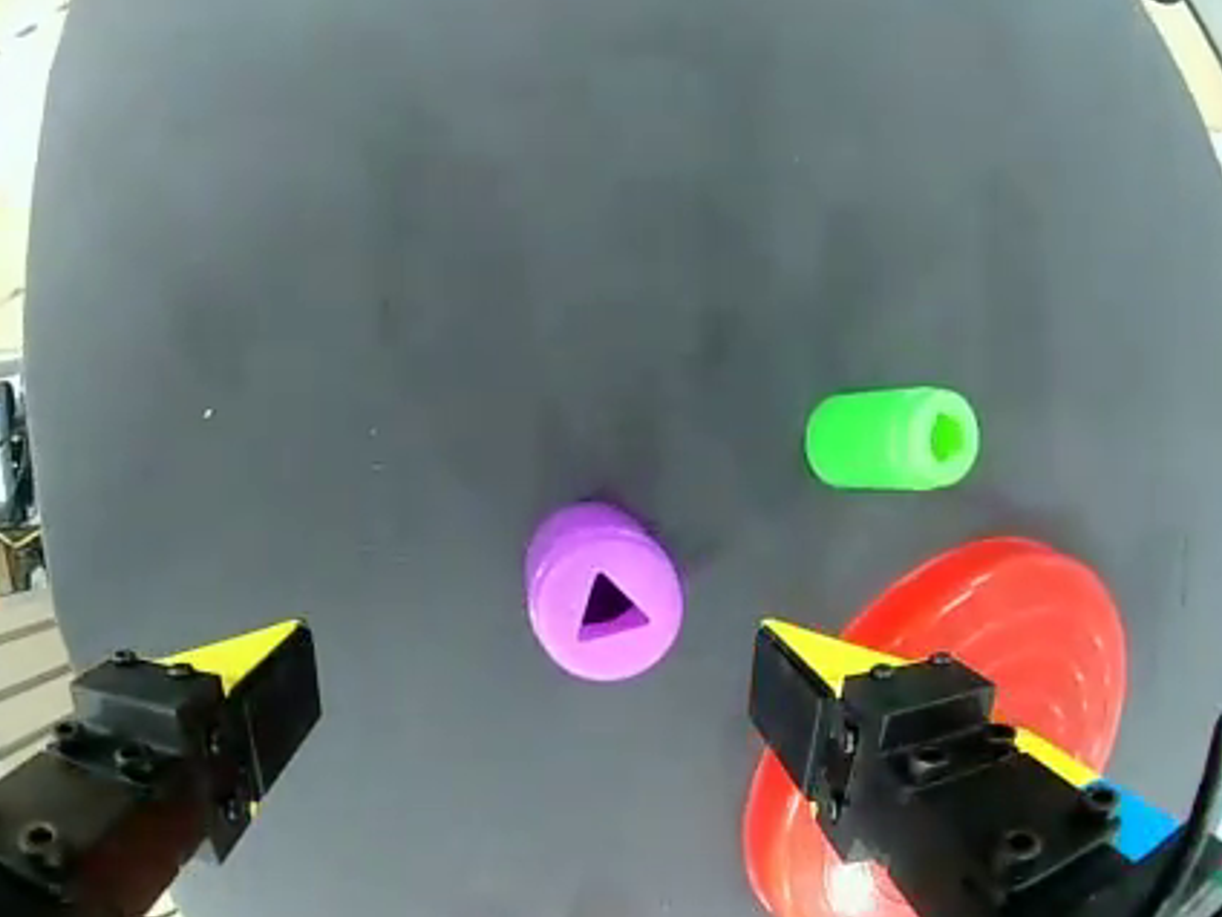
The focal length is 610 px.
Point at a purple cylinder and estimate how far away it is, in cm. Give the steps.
Pixel: (600, 581)
Edges: (528, 591), (681, 591)
Apparent size = 681 - 528 = 153 px
True size ≈ 2.9 cm
Depth = focal length * true size / apparent size = 610 * 2.9 / 153 = 11.6 cm
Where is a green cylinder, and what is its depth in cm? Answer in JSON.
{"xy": [874, 439], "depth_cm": 13.1}
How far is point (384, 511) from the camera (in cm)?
16.6
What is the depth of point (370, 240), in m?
0.17
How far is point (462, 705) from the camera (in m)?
0.16
